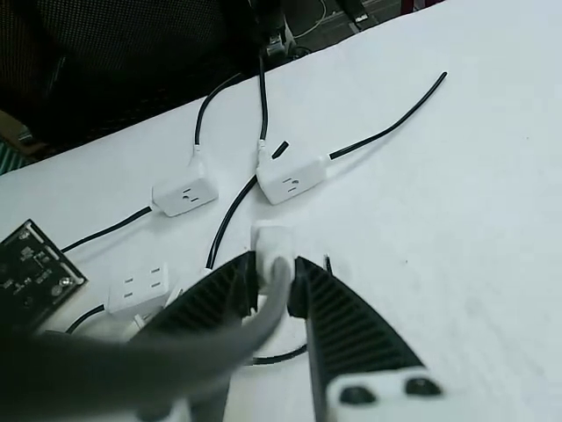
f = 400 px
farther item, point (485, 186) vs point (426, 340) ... point (485, 186)
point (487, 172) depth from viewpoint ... 10.7 in
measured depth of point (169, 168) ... 14.9 in
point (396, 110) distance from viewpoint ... 12.8 in
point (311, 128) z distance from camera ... 13.6 in
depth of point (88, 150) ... 17.2 in
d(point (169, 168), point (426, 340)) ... 10.4 in
